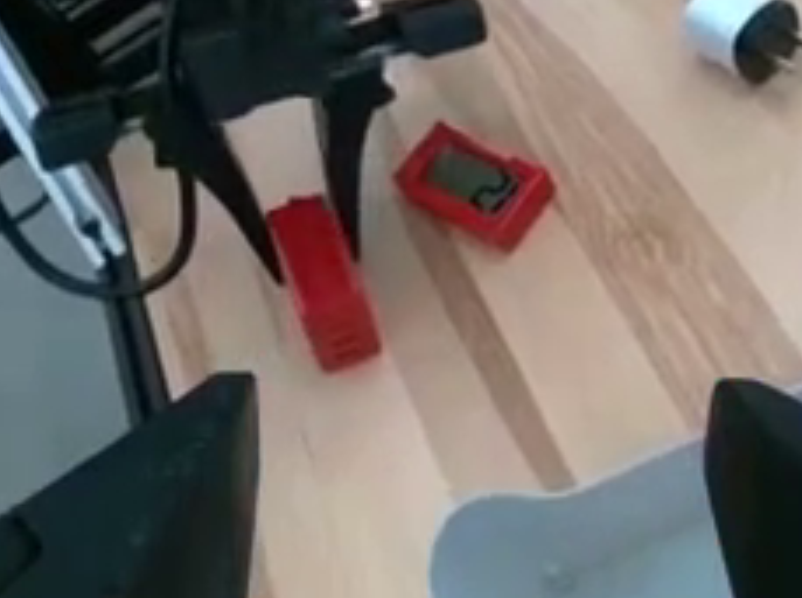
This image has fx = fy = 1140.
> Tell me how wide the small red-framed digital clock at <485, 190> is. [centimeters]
3.7 cm
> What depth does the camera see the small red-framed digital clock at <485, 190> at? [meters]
The small red-framed digital clock at <485, 190> sits about 0.474 m away.
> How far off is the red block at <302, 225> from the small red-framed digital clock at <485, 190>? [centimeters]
My estimate is 7.7 cm.
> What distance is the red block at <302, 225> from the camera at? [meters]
0.469 m.
